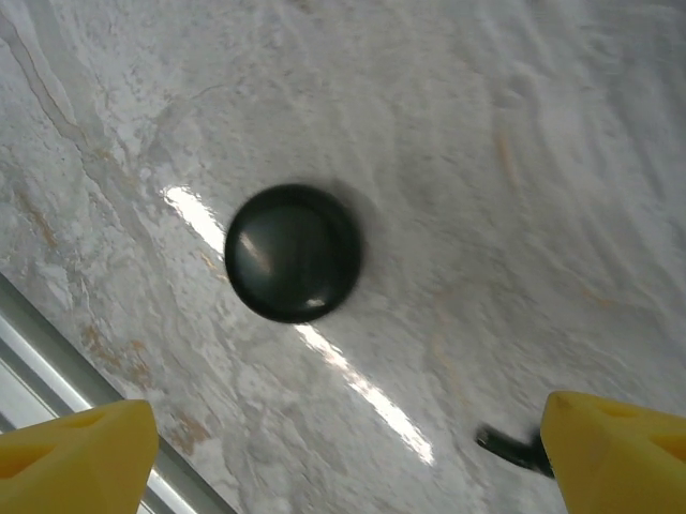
Question: tell me up or down in the wrist image to point at the black case near column 292, row 254
Answer in a sentence.
Answer: In the camera picture, the vertical way to aim at the black case near column 292, row 254 is up.

Question: If I wanted my jaws lined up with the black case near column 292, row 254, how far would I slide sideways? Answer in a sentence.
Answer: With respect to the gripper tips, the lateral displacement of the black case near column 292, row 254 is 0.019 metres left.

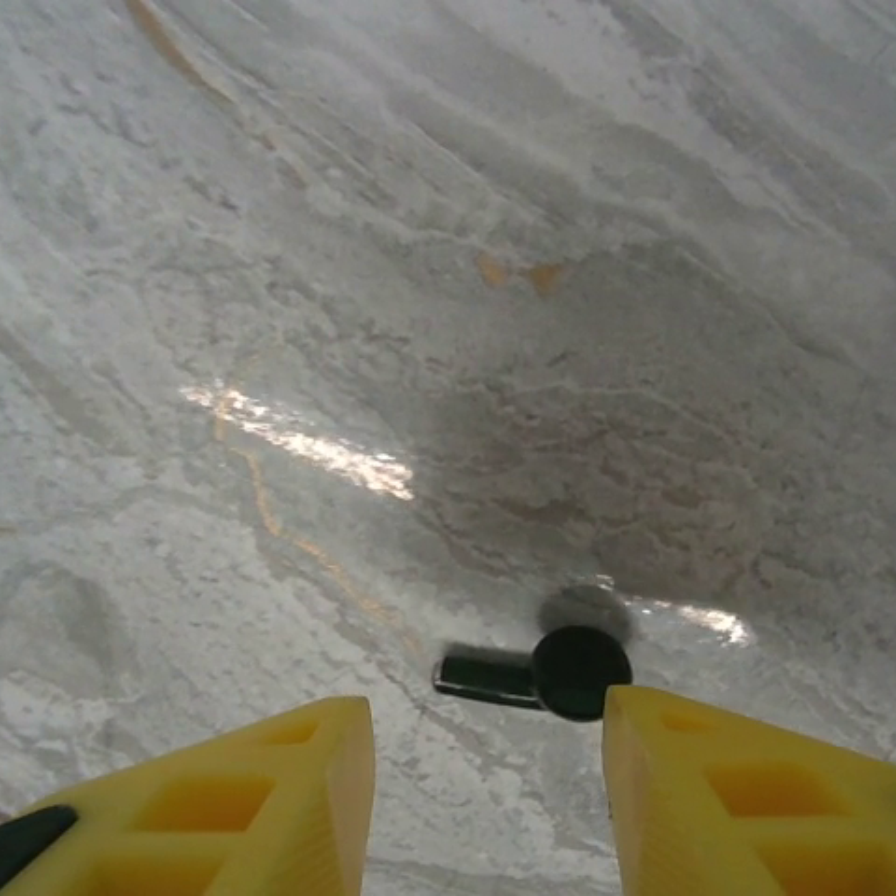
Question: If I wanted my jaws lined up with the black earbud near column 575, row 671, how far would I slide sideways? Answer in a sentence.
Answer: With respect to the gripper tips, the lateral displacement of the black earbud near column 575, row 671 is 0.013 metres right.

